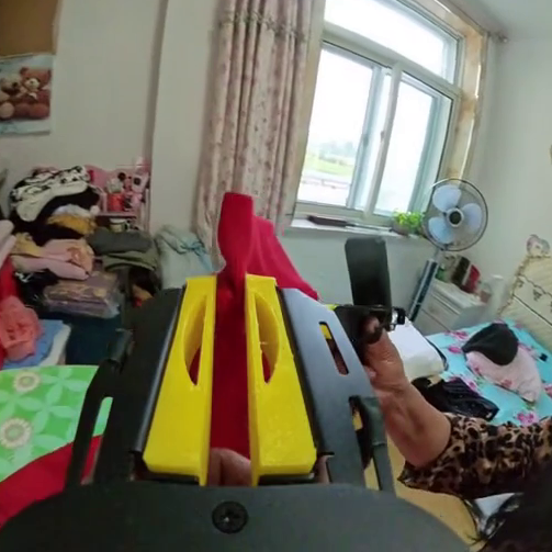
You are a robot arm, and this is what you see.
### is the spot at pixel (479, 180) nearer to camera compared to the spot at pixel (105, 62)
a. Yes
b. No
b

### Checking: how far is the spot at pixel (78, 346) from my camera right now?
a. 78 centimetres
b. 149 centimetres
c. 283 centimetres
b

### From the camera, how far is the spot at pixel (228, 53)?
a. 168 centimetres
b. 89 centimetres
a

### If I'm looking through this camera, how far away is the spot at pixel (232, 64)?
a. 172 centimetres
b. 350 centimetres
a

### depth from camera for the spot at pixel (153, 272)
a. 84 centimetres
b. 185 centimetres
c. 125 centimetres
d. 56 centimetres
b

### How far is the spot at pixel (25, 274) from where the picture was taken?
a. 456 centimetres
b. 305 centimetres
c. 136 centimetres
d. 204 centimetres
c

